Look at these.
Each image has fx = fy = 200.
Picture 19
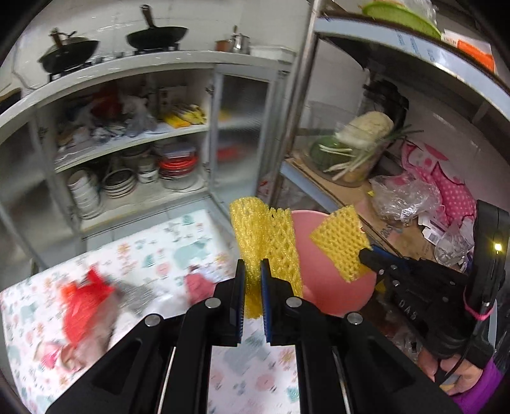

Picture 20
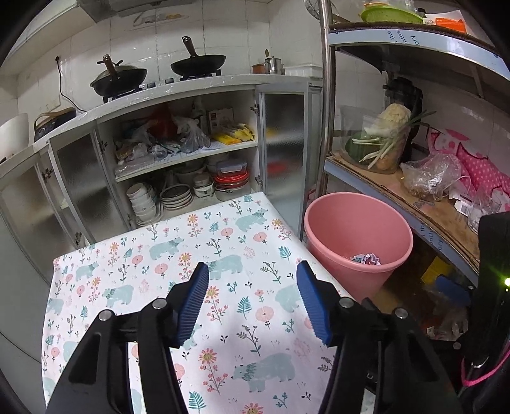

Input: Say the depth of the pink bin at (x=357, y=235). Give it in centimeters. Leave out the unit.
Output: 43.7
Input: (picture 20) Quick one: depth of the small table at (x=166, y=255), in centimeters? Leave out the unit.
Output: 31.0
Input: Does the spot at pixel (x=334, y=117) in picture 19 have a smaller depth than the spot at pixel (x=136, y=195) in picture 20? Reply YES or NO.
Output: YES
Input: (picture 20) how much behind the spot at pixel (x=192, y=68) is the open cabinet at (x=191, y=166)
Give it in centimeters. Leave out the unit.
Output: 50.9
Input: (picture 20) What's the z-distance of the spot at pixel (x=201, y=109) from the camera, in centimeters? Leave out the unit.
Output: 99.7
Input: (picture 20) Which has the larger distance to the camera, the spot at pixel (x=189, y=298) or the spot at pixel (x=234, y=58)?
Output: spot at pixel (x=234, y=58)
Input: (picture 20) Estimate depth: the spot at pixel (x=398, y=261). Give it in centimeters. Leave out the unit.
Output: 24.5
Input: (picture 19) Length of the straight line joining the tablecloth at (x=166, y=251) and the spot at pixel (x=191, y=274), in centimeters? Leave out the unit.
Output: 8.6
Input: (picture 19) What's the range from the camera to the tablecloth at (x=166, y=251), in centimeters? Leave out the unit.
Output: 28.4
